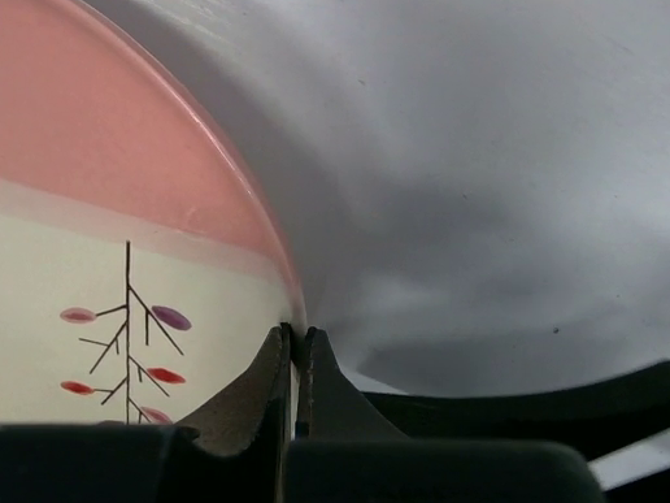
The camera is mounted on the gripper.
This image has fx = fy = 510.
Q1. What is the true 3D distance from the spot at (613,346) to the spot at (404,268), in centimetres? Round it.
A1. Estimated: 10 cm.

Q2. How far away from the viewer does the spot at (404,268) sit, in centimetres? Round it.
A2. 20 cm or so.

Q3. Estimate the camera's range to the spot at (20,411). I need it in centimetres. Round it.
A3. Roughly 21 cm from the viewpoint.

